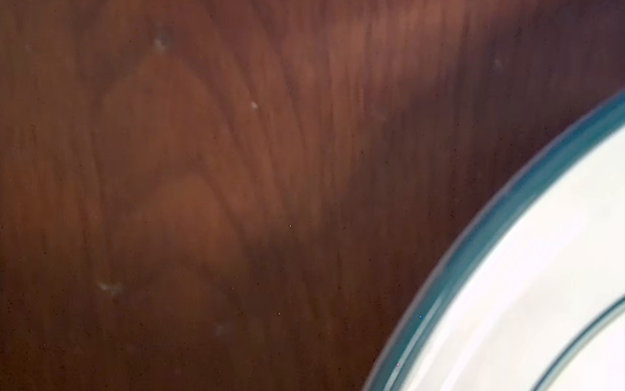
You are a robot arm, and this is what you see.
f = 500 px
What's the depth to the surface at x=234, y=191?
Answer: 9.8 centimeters
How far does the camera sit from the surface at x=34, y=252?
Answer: 9.4 centimeters
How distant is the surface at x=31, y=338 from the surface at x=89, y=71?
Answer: 4.4 centimeters
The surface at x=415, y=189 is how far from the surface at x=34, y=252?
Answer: 6.9 centimeters
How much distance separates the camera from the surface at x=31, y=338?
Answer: 9.3 centimeters
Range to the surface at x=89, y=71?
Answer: 9.7 centimeters
